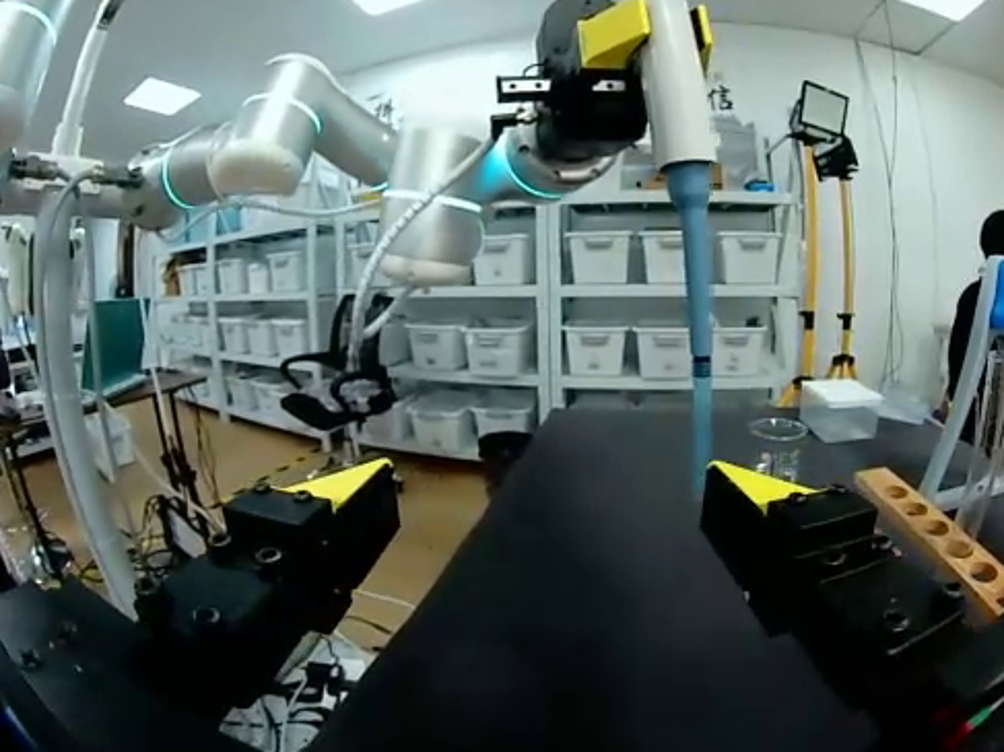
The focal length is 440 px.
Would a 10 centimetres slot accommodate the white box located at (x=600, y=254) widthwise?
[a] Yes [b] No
b

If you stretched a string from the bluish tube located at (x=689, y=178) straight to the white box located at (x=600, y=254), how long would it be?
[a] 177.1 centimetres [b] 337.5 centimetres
a

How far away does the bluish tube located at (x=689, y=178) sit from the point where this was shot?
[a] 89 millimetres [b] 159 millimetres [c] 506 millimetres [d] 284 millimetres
b

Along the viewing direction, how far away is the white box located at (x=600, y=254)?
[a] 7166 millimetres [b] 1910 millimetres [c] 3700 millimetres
b

